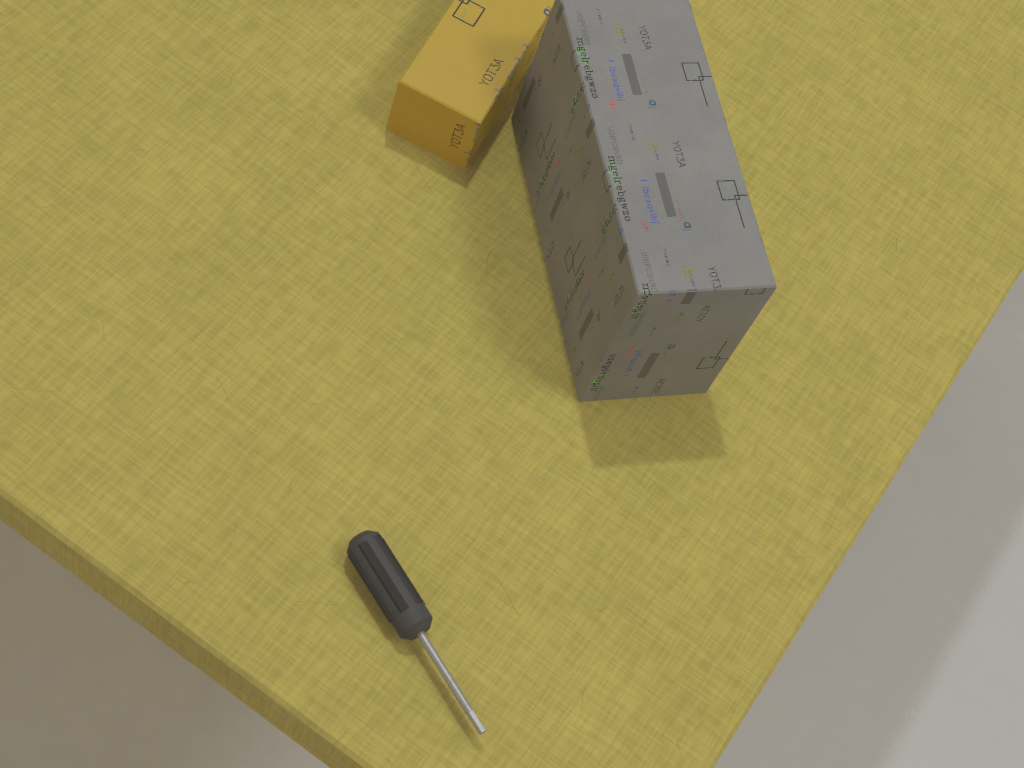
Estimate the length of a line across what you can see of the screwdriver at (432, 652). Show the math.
True span ≈ 9.8 cm
Edges: (357, 534), (483, 732)
Span in pixels = √((483 - 357)² + (732 - 534)²) = 235 px
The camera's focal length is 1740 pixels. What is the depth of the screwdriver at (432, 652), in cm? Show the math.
Distance = focal length · true span / span in pixels = 1740 · 9.8 / 235 = 72.6 cm
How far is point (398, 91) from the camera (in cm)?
83.3
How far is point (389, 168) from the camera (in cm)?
85.0
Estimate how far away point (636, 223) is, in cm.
74.5
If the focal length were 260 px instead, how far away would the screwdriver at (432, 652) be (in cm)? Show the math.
Distance = focal length · true span / span in pixels = 260 · 9.8 / 235 = 10.8 cm
